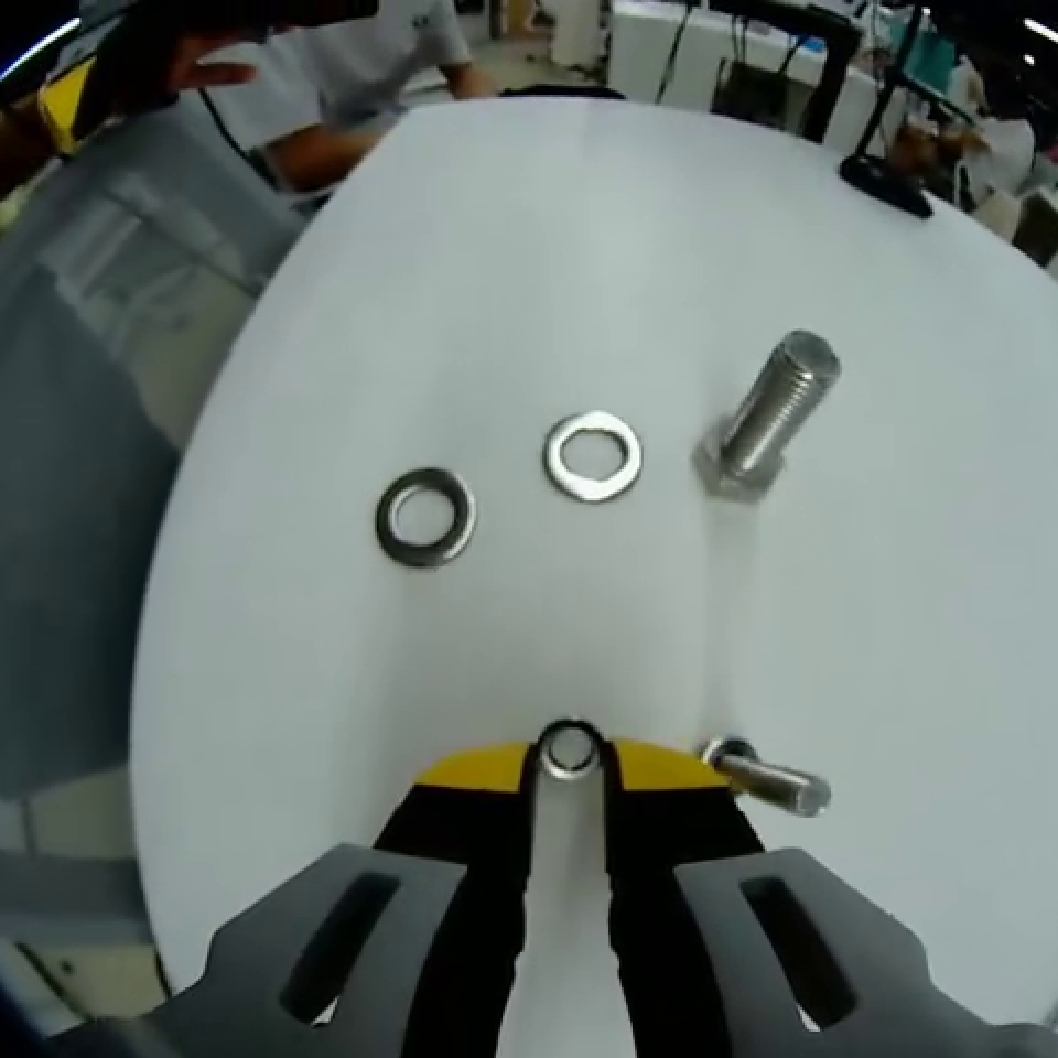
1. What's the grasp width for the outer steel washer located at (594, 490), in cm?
Approx. 3.4 cm
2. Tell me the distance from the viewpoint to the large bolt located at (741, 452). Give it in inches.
Approx. 5.5 in
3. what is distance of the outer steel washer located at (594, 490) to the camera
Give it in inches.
Approx. 6.2 in
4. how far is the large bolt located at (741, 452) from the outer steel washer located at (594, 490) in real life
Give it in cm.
Approx. 5.1 cm
